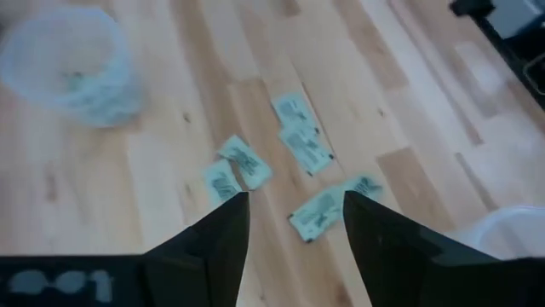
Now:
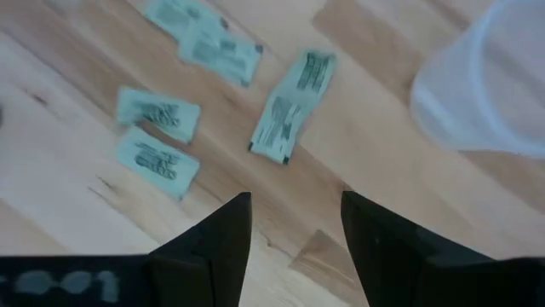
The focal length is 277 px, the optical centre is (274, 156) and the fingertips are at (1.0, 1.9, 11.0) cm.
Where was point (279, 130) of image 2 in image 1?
[316, 217]
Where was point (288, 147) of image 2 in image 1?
[316, 232]
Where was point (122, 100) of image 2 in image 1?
[228, 141]
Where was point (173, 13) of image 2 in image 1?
[289, 109]
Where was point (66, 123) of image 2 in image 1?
[190, 138]
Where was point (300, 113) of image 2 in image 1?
[336, 214]
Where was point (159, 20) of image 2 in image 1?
[279, 109]
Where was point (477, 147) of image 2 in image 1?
out of view
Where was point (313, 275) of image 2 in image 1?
out of view
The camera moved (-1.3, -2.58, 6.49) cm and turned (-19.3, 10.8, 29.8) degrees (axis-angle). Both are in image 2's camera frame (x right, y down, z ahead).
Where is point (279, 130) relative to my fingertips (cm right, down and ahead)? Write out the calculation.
Same point in image 1: (316, 217)
Lens distortion: small
Without the rotation = (316, 217) rotated by (19.3, -10.8, -29.8) degrees = (266, 111)
Disparity in y = 111 - 130 = -19 px
Pixels from centre = 111 - 156 = -45 px
Depth = (focal length × move down - pixels from centre × move ahead) / disparity = (277 × (-2.58) - (-45) × 6.49) / (-19) = (-714.66 - (-292.05)) / (-19) = -422.61 / (-19) = 22.2 cm
Right of the camera = (x - centre x) × depth / focal length = (279 - 274) × 22.2 / 277 = 0.4 cm
Down from the camera = (y - centre y) × depth / focal length = (130 - 156) × 22.2 / 277 = -2.1 cm
Offset = (right, down, depth) - fingertips = (0.4, -2.1, 22.2) - (1.0, 1.9, 11.0) = (-0.6, -4.0, 11.2) cm
Is that point where the fingertips would close? no
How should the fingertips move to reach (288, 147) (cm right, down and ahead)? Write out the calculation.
Same point in image 1: (316, 232)
Lens distortion: small
Without the rotation = (316, 232) rotated by (19.3, -10.8, -29.8) degrees = (272, 124)
Disparity in y = 124 - 147 = -23 px
Pixels from centre = 124 - 156 = -32 px
Depth = (focal length × move down - pixels from centre × move ahead) / disparity = (277 × (-2.58) - (-32) × 6.49) / (-23) = (-714.66 - (-207.68)) / (-23) = -506.98 / (-23) = 22.0 cm
Right of the camera = (x - centre x) × depth / focal length = (288 - 274) × 22.0 / 277 = 1.1 cm
Down from the camera = (y - centre y) × depth / focal length = (147 - 156) × 22.0 / 277 = -0.7 cm
Offset = (right, down, depth) - fingertips = (1.1, -0.7, 22.0) - (1.0, 1.9, 11.0) = (0.1, -2.6, 11.0) cm
Is that point where the fingertips would close? no
